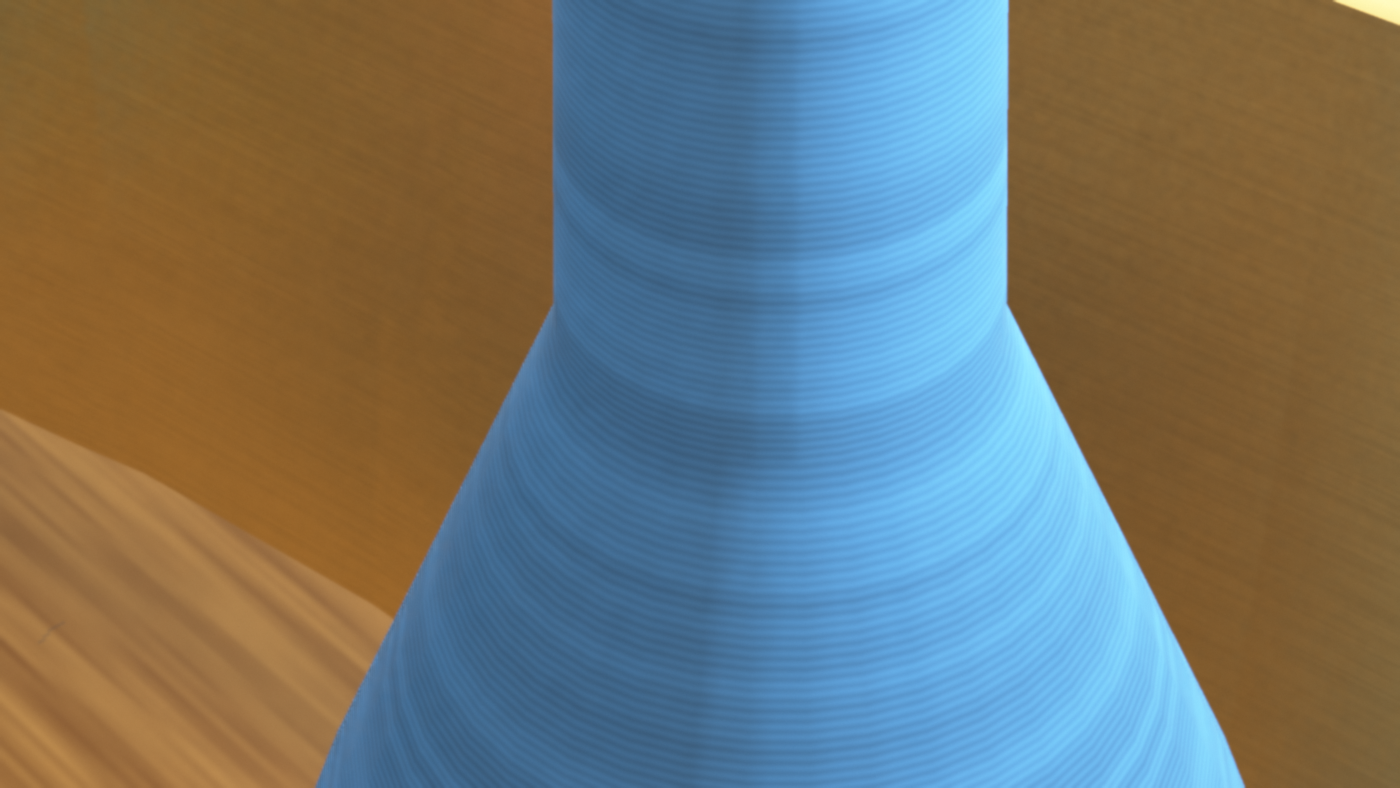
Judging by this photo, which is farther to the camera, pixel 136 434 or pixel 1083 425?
pixel 136 434

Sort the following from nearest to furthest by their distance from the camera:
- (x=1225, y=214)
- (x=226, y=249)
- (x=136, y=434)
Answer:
(x=1225, y=214) → (x=226, y=249) → (x=136, y=434)

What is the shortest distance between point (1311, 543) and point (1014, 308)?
0.142ft

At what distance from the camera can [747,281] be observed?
0.213m

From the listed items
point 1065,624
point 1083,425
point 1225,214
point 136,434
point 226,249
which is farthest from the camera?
point 136,434

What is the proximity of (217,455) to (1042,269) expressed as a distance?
0.570ft

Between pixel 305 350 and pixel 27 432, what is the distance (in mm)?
141

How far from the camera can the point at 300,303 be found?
0.470 m

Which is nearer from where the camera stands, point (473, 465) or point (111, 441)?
point (473, 465)

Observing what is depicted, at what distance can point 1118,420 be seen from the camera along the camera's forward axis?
1.238 feet

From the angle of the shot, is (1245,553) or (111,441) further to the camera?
(111,441)

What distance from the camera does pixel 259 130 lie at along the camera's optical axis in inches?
17.98

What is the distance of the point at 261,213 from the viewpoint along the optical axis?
46.6 centimetres

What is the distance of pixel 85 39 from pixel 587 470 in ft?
0.868

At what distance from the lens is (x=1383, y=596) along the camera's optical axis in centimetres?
36.4

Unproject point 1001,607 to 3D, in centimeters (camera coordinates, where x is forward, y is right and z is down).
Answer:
(23.0, 2.1, 1.5)

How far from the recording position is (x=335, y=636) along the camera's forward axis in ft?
1.824

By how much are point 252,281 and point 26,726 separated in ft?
0.348

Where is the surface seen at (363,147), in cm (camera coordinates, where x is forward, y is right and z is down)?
(44.3, -4.5, -3.3)

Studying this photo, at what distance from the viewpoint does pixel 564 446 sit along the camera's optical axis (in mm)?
229

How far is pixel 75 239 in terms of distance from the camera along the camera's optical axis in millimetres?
499

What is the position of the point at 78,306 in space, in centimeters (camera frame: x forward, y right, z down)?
(50.7, -9.6, -1.3)

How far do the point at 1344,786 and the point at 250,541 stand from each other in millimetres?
248
